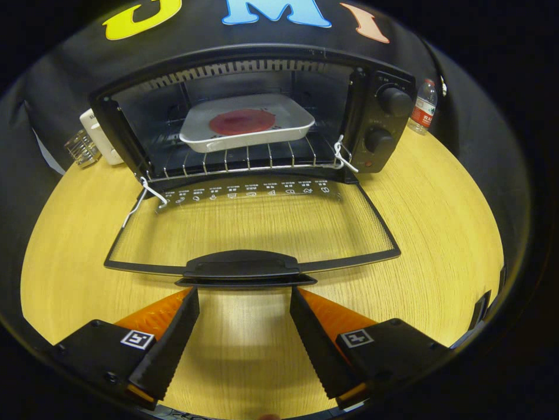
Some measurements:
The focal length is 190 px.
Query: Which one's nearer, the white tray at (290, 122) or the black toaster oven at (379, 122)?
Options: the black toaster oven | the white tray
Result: the black toaster oven
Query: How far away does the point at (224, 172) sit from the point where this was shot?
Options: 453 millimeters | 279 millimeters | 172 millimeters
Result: 172 millimeters
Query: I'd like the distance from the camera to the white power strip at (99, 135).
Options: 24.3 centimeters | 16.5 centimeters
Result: 16.5 centimeters
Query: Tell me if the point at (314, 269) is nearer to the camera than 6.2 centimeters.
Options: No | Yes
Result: No
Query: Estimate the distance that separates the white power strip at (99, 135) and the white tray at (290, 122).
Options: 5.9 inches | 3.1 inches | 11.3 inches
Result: 11.3 inches
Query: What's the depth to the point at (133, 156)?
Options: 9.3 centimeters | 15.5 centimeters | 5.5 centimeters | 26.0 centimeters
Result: 15.5 centimeters
